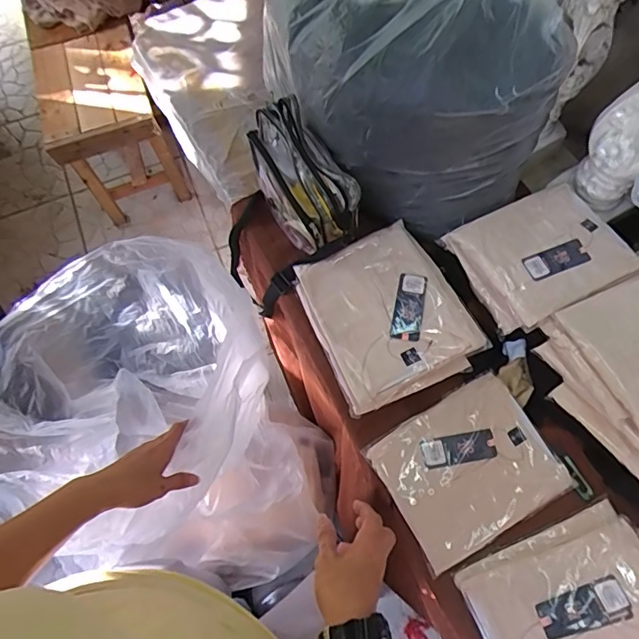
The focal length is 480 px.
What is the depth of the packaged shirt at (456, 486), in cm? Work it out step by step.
Edges: (401, 513), (533, 425)
True size ≈ 25.2 cm
Size in the image = sqrt((533 - 401)^2 + (513 - 425)^2) = 159 px
Distance from the camera = focal length * true size / size in the image = 480 * 25.2 / 159 = 76.1 cm
